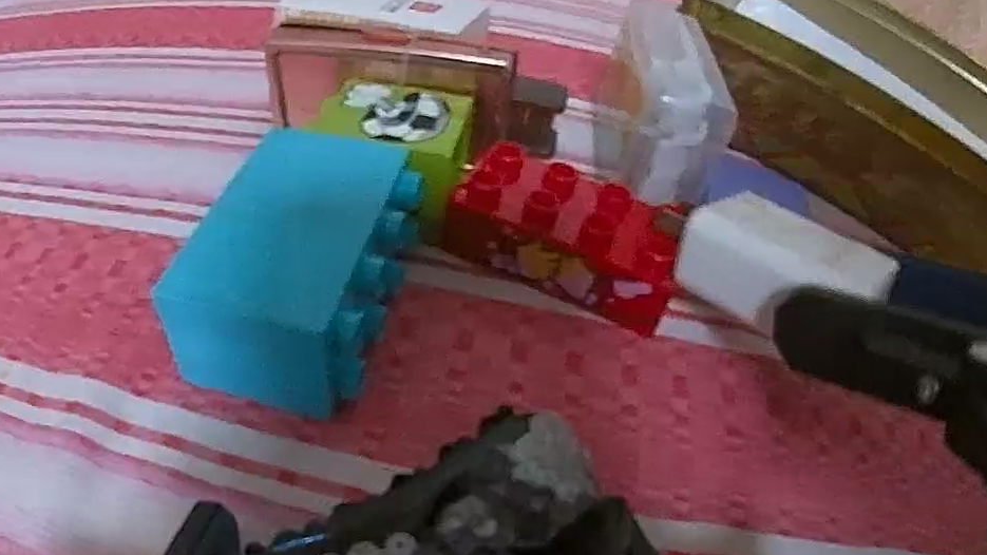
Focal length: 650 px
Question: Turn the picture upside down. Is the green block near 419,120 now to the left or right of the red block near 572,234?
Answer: right

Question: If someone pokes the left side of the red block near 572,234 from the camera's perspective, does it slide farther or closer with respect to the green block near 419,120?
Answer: farther

